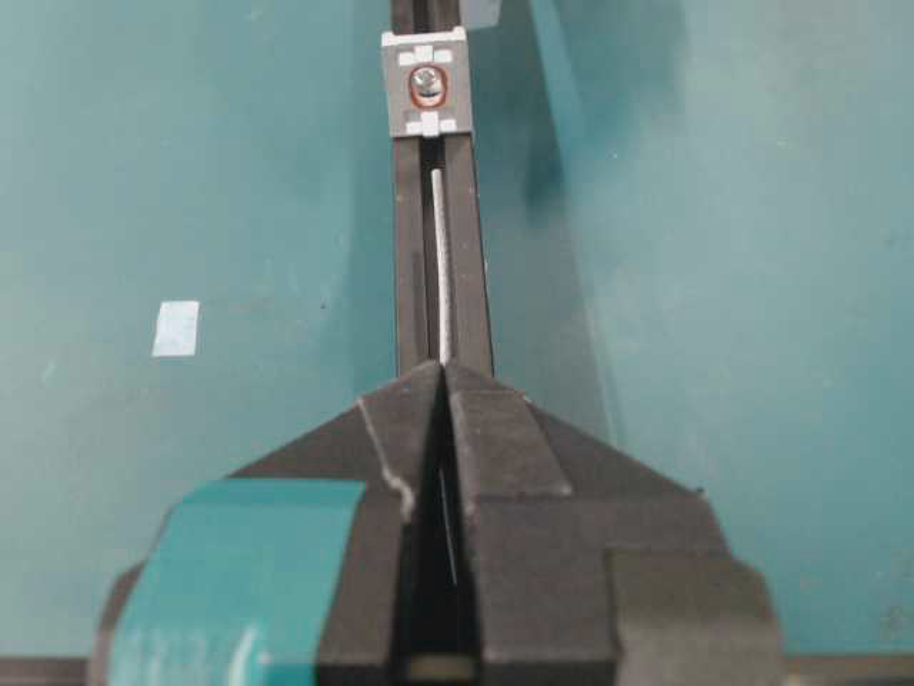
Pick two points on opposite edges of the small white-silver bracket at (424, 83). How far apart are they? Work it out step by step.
Actual span ≈ 1.9 cm
Opposite edges: (386, 86), (468, 80)
Span in pixels = sqrt((468 - 386)^2 + (86 - 80)^2) = 82 px
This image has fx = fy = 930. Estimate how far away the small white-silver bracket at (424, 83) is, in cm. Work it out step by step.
Distance = focal length * actual span / span in pixels = 930 * 1.9 / 82 = 21.5 cm
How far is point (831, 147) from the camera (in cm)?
27.4
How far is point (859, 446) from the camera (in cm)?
21.7
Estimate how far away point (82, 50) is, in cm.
30.2
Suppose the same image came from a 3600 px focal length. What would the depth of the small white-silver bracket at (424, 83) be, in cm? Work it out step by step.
Distance = focal length * actual span / span in pixels = 3600 * 1.9 / 82 = 83.4 cm
